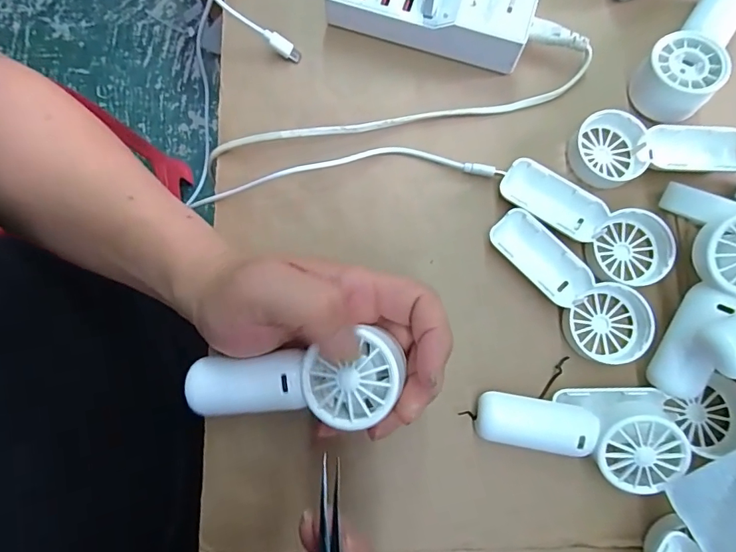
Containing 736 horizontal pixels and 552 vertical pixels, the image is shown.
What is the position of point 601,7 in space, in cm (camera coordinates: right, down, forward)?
(17.0, -19.5, 32.4)

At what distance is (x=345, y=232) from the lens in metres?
0.297

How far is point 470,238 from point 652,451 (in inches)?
6.13

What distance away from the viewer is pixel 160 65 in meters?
1.089

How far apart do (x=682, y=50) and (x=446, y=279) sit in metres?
0.210

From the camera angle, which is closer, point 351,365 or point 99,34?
point 351,365

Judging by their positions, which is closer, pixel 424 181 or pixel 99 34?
pixel 424 181

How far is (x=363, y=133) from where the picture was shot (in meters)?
0.301

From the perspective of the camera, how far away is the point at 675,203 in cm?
27.1

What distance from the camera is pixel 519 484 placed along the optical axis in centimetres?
27.4

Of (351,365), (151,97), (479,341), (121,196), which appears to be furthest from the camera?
(151,97)

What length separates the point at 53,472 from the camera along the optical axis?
35.4 centimetres

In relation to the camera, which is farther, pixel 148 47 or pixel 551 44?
pixel 148 47

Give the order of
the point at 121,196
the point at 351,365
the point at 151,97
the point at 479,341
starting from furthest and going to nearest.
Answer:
the point at 151,97 > the point at 479,341 > the point at 121,196 > the point at 351,365

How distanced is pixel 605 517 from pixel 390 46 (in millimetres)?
334

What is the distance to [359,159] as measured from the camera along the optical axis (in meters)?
0.297

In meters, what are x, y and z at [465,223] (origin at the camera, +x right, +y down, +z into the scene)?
(0.064, -0.034, 0.297)

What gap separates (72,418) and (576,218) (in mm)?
405

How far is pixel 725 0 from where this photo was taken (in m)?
0.296

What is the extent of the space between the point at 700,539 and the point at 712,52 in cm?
28.5

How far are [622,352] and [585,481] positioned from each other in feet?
0.264

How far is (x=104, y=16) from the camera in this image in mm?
1096

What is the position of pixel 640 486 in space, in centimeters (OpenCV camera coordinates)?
(15.1, 11.7, 25.3)
